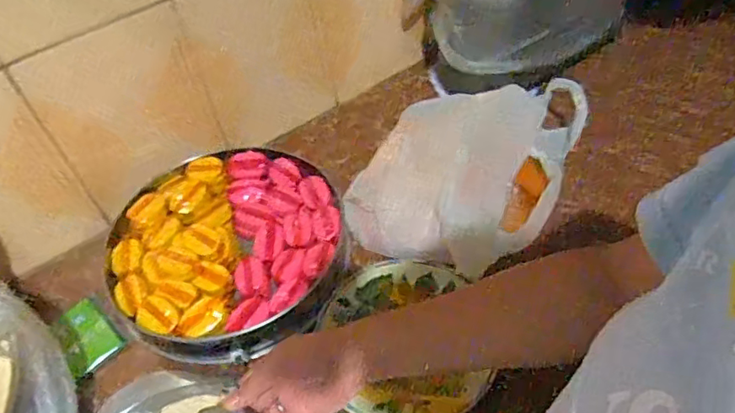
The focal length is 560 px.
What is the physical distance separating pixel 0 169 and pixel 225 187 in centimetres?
25.4

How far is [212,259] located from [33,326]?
0.653ft

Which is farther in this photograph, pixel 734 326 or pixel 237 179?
pixel 237 179

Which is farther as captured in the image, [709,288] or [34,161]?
[34,161]

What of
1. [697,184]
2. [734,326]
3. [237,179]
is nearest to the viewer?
[734,326]

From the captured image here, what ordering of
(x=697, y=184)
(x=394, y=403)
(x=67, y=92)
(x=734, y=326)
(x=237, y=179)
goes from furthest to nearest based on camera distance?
(x=237, y=179) > (x=67, y=92) > (x=394, y=403) > (x=697, y=184) > (x=734, y=326)

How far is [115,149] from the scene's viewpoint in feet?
2.436

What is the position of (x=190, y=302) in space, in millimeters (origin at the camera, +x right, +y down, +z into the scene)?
(-201, 108, 637)

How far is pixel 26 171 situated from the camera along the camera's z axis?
26.36 inches

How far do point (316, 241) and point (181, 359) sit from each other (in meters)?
0.203

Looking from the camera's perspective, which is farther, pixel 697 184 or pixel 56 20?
pixel 56 20

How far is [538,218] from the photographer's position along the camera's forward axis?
2.368 ft

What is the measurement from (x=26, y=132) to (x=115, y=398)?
31.8 centimetres

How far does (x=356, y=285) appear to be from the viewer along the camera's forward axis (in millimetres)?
671

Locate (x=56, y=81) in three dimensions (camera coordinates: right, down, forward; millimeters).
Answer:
(-350, -141, 632)

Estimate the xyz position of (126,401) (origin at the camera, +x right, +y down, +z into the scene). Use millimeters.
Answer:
(-260, 210, 606)

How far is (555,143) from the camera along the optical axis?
2.511 feet

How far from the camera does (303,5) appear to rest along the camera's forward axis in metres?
0.807

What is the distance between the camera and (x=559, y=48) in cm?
79.9

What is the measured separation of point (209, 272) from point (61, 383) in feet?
0.624

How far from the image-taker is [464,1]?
2.510 ft

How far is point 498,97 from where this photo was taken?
0.770 metres

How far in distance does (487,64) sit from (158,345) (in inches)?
22.93
